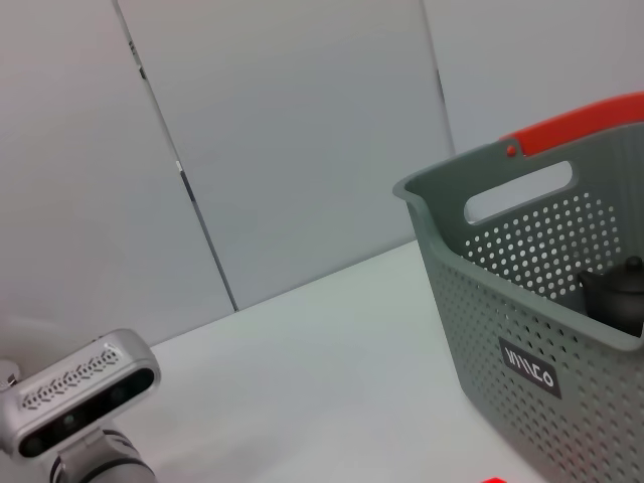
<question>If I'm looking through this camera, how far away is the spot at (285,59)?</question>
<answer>82.1 cm</answer>
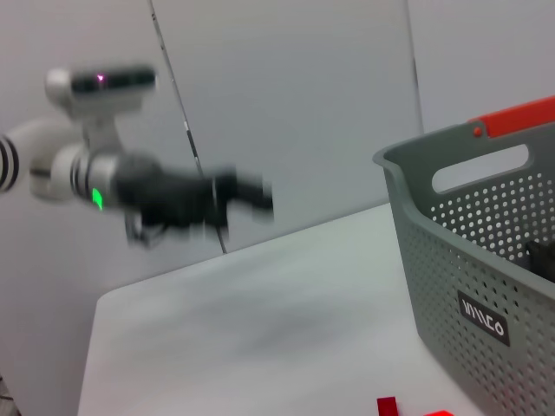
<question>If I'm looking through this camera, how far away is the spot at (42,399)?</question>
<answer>91.9 cm</answer>
